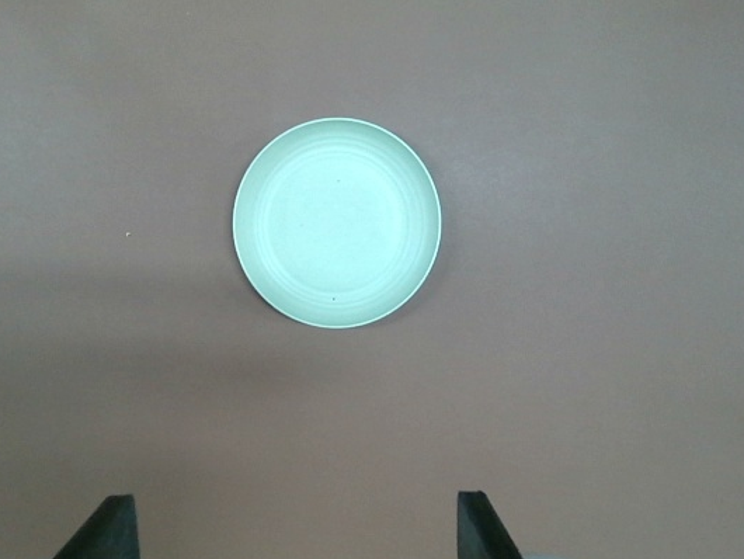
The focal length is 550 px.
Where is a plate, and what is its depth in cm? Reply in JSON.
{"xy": [337, 218], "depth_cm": 60.3}
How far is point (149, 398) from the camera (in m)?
0.642
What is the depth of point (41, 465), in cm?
65.8
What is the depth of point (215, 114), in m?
0.595
